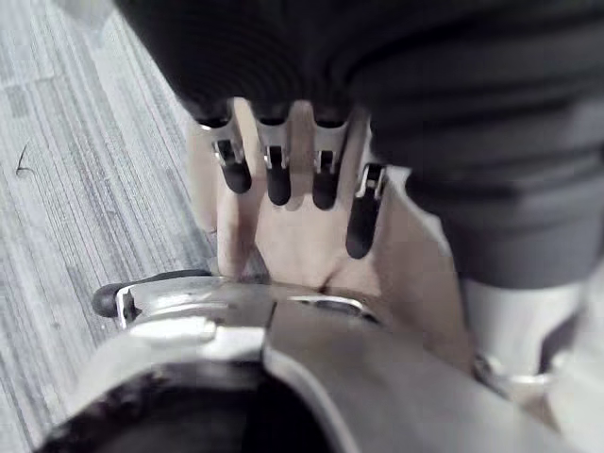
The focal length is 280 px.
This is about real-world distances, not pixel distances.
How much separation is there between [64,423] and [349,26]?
0.341 feet

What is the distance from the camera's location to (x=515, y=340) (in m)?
0.066

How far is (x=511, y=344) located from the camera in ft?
0.220

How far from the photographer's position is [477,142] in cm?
4.6

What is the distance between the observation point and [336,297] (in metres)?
0.154

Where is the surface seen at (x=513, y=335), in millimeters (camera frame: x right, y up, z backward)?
(46, -23, -65)

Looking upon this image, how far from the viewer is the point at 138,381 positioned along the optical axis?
7.5 centimetres

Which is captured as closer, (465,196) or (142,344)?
(465,196)

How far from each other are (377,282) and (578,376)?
83 mm

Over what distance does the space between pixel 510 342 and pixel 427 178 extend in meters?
0.044

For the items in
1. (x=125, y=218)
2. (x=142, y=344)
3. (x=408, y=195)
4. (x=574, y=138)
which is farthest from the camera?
(x=125, y=218)

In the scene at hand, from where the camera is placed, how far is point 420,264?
0.448 ft

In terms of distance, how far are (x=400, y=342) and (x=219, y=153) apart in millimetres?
111

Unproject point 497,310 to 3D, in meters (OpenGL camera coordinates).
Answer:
(0.042, -0.017, -0.065)

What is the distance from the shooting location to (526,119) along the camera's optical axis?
0.137 ft

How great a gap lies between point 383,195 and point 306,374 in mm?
97

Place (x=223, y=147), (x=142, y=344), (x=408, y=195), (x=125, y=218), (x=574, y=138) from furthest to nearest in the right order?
1. (x=125, y=218)
2. (x=223, y=147)
3. (x=142, y=344)
4. (x=408, y=195)
5. (x=574, y=138)

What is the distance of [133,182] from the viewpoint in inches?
21.48

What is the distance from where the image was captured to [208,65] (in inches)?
2.42

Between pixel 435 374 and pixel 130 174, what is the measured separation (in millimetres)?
626

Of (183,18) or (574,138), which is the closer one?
(574,138)

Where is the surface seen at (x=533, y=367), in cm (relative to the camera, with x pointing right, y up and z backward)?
(5.3, -3.2, -6.8)

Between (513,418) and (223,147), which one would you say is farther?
(223,147)
